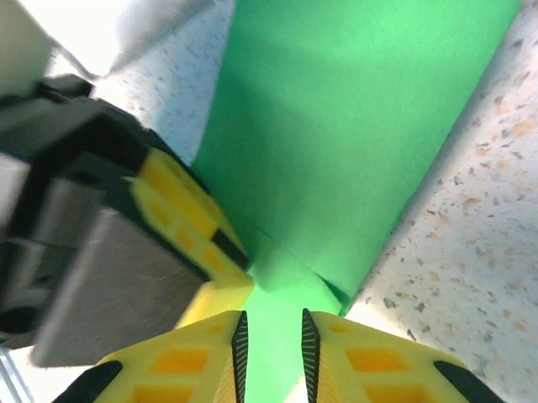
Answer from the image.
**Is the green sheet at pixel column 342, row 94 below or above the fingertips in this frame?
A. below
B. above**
B

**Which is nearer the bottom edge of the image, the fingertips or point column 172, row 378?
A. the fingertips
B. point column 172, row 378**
B

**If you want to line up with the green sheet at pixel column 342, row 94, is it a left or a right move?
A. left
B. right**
B

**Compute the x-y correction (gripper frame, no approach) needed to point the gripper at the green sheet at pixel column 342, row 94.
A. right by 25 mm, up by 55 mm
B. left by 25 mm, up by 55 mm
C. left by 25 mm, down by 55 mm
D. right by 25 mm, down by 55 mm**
A

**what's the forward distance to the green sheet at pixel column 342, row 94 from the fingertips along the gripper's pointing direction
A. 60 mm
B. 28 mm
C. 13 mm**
A

